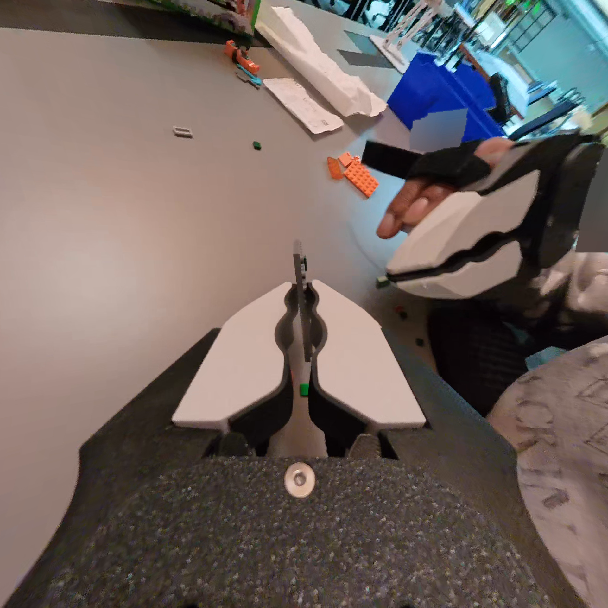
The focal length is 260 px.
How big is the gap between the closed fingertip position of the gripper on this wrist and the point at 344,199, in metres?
0.225

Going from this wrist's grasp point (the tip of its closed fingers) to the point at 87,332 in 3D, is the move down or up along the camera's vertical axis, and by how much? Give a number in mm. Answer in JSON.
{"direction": "down", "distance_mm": 25}

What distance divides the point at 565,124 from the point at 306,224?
6.382m

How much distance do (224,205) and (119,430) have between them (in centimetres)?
20.5

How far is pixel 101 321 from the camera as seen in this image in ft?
0.482

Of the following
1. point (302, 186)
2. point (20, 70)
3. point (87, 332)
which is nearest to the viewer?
point (87, 332)

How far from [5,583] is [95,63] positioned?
34.4 centimetres

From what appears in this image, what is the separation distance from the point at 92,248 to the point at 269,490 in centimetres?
18.3

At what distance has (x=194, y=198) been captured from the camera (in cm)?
21.4

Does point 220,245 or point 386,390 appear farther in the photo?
point 220,245

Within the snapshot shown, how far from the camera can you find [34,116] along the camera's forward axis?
0.176m

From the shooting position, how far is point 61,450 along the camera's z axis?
119 mm

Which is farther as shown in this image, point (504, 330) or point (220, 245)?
point (504, 330)

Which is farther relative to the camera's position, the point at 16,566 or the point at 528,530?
the point at 16,566

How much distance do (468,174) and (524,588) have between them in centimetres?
15.7

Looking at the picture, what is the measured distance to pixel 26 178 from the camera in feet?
0.519

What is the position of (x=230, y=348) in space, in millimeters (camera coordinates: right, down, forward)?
(-24, 15, 85)

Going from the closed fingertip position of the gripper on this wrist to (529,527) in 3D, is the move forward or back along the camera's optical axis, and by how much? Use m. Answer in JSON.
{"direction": "back", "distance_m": 0.097}

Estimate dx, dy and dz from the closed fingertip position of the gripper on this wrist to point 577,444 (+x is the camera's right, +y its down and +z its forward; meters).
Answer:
(0.217, 0.120, 0.058)

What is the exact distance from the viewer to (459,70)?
101.7 centimetres

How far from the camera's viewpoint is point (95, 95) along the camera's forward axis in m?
0.207

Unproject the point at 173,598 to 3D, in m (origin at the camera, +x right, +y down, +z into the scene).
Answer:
(-0.018, 0.042, 0.036)

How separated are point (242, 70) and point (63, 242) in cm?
32.7

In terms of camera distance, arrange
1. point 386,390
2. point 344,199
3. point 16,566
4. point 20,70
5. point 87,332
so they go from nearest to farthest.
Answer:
1. point 386,390
2. point 16,566
3. point 87,332
4. point 20,70
5. point 344,199

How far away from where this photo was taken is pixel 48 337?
0.435 feet

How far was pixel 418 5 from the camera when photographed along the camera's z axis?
736 mm

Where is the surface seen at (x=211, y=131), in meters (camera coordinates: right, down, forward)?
(-0.094, -0.174, 0.257)
